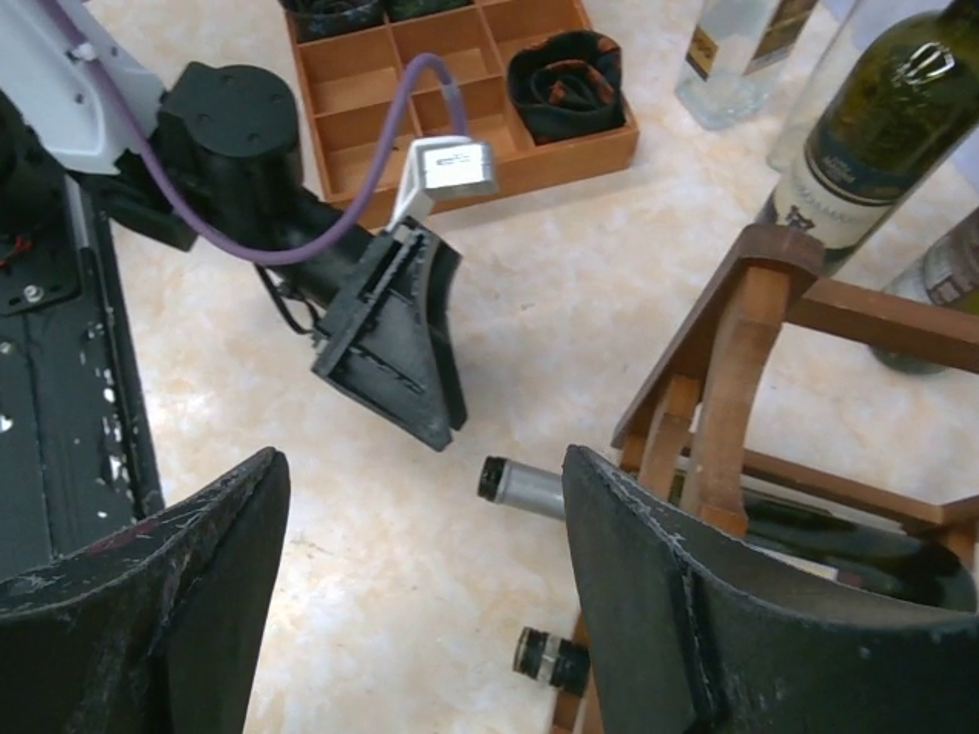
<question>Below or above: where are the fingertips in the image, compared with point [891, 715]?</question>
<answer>The fingertips appear above point [891, 715] in the image.</answer>
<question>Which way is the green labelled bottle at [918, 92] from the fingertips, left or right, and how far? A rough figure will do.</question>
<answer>262 mm right to line up with the green labelled bottle at [918, 92].</answer>
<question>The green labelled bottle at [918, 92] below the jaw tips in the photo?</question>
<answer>No.</answer>
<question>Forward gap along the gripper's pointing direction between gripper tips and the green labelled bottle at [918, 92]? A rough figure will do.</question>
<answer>Still 264 mm.</answer>
